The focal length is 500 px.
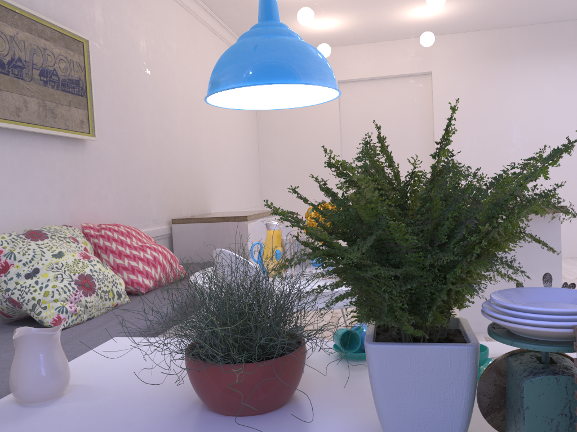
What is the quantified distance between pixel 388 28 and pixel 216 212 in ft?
10.4

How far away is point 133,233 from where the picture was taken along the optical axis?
3021 millimetres

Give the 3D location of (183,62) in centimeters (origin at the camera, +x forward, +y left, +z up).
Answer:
(462, 97, 142)

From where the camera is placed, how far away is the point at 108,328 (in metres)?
2.11

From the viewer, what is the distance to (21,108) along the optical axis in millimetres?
2480

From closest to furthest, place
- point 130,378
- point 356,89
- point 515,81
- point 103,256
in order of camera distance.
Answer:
point 130,378, point 103,256, point 515,81, point 356,89

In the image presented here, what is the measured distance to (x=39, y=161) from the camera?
2.69 m

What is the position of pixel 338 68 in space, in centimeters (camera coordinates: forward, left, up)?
(673, -67, 199)

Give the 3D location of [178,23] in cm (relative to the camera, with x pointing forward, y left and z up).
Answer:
(454, 100, 175)

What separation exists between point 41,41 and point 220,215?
207cm

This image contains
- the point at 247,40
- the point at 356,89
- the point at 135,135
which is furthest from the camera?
the point at 356,89

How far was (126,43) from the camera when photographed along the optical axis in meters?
3.62

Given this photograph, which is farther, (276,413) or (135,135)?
(135,135)

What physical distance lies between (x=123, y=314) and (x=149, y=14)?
8.76 ft

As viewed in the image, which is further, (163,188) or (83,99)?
(163,188)

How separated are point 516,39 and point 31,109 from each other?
5820mm

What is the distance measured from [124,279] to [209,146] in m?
2.64

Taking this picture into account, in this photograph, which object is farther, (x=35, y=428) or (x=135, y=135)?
(x=135, y=135)

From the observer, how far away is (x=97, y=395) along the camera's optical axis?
3.42 ft

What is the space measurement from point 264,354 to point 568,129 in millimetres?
6490

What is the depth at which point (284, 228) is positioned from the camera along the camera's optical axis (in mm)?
3481

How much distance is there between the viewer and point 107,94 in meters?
3.35

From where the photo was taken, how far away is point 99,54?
10.8 feet
